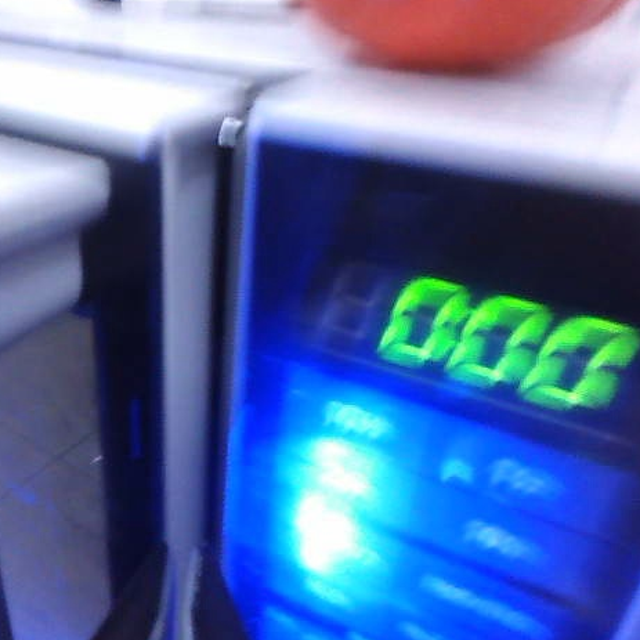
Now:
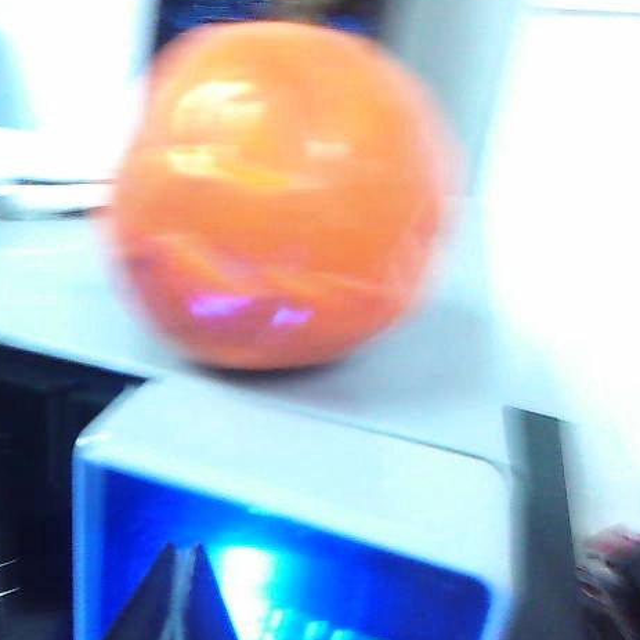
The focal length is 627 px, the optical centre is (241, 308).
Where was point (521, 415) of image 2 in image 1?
out of view
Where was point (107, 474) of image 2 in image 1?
[269, 154]
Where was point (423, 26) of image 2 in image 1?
out of view
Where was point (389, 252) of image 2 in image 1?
out of view
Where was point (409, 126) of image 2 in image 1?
out of view
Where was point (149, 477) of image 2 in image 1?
[323, 149]
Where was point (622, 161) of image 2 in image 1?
out of view
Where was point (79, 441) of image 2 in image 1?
[235, 120]
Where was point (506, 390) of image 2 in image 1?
out of view
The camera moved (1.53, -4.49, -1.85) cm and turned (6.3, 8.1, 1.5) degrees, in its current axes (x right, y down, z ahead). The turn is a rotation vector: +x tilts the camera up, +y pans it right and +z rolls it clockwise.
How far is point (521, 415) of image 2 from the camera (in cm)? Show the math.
In image 1: out of view, so can't triangulate
Depth: about 14.4 cm
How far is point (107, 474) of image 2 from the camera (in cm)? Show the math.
In image 1: (269, 154)
Lens distortion: small
Without the rotation = (269, 154) rotated by (-6.3, -8.1, -1.5) degrees = (177, 226)
Shift in y = 226 - 474 = -248 px
Pixels from centre = 226 - 308 = -82 px
Depth = (focal length * move down - pixels from centre * move ahead) / shift = (627 * (-4.49) - (-82) * (-1.85)) / (-248) = (-2815.23 - 151.7) / (-248) = -2966.93 / (-248) = 12.0 cm
